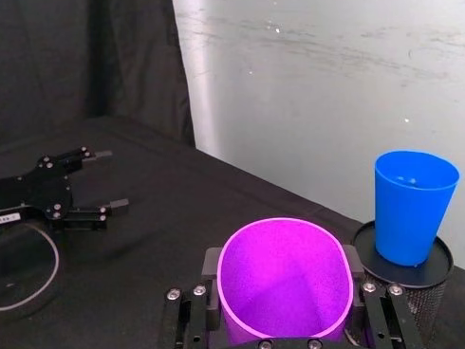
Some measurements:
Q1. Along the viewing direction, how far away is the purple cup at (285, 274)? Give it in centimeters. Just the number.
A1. 16.8

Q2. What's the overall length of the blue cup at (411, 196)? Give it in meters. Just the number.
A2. 0.095

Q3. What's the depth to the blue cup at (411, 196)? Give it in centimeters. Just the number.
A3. 27.3

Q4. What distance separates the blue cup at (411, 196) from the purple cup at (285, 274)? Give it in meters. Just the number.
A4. 0.147

